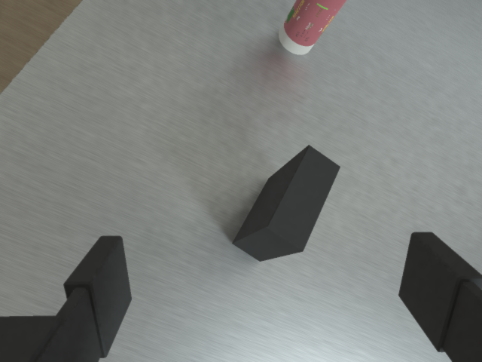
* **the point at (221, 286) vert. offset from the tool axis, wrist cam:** 112 millimetres down
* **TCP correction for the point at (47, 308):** 146 millimetres to the left, then 98 millimetres down
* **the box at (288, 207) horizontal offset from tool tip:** 25 millimetres to the right
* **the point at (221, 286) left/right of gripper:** Left
